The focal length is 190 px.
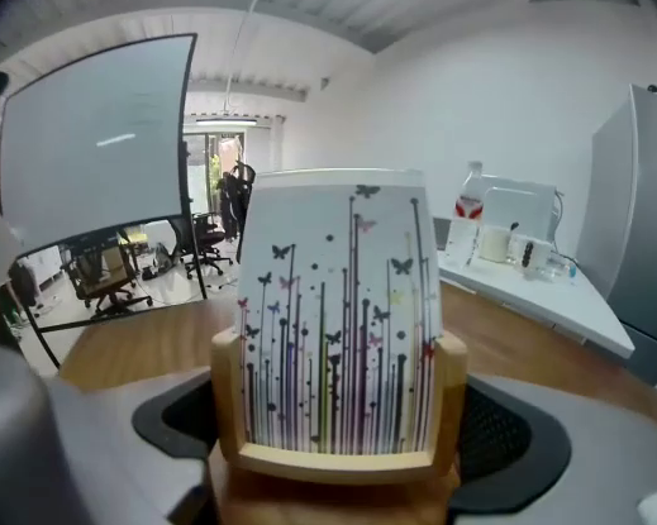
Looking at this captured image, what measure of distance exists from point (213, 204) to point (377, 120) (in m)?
3.730

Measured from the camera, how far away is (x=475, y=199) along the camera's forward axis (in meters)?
0.318

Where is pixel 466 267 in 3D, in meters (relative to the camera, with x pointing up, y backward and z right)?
(-0.006, -0.384, 0.319)

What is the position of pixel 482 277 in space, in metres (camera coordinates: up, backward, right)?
(-0.026, -0.329, 0.320)

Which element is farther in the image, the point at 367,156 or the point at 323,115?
the point at 323,115

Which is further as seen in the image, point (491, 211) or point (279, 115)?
point (279, 115)

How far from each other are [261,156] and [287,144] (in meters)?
0.761

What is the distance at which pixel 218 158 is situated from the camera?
3800mm

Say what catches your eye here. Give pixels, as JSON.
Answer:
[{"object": "holder", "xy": [336, 339]}]

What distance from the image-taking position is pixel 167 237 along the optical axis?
2.627 metres

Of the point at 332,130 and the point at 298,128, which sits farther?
the point at 298,128

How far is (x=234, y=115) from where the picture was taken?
3650mm

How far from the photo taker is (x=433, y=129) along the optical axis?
130.9 cm

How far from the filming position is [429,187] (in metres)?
1.460

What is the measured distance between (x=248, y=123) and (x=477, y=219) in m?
5.232

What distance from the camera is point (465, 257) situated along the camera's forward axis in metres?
0.372

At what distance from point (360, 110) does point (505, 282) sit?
8.203 feet

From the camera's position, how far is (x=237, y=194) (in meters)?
1.274
